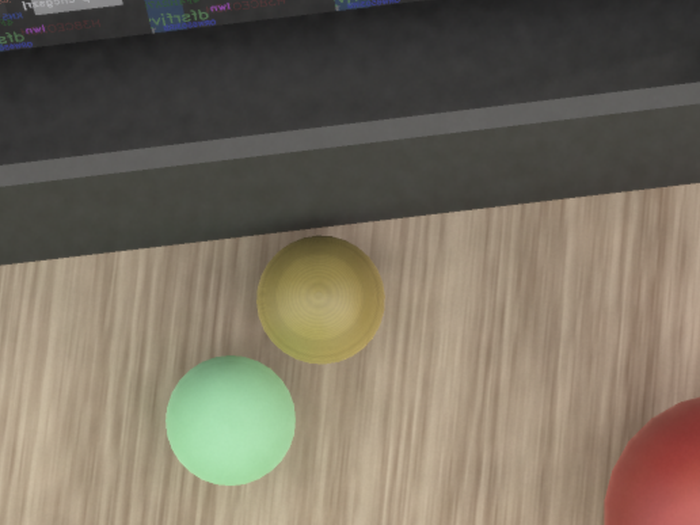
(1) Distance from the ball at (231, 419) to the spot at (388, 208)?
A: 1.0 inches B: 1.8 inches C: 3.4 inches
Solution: C
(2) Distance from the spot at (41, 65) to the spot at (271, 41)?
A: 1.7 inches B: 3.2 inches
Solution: B
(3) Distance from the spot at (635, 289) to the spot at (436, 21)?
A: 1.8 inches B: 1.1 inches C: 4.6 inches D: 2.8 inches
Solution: C
